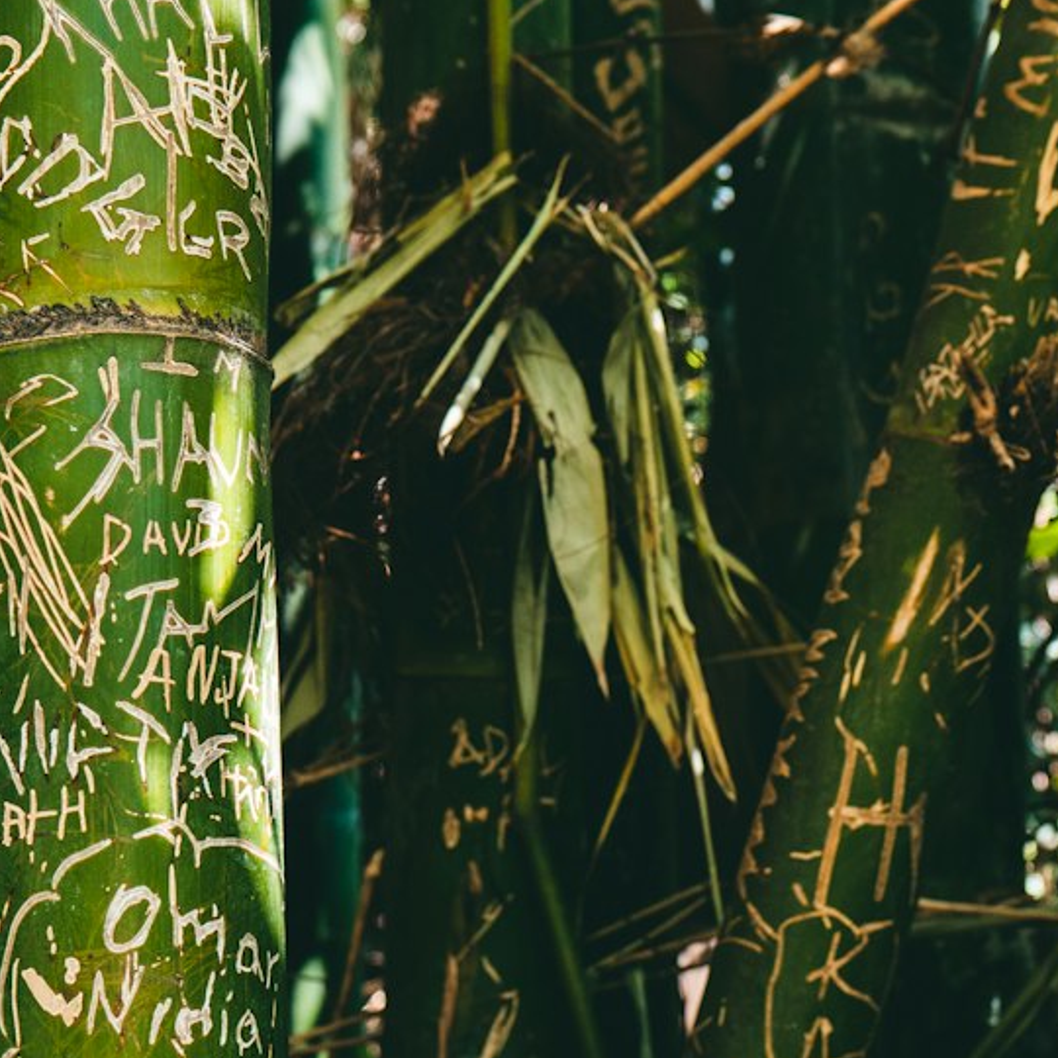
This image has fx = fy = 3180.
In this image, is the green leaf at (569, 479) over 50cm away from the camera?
yes

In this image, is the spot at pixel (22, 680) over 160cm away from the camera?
no

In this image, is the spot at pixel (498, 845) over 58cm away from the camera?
yes

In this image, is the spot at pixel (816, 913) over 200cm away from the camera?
no

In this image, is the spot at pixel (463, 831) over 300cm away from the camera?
no

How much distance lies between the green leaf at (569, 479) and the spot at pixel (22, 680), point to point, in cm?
28.1cm

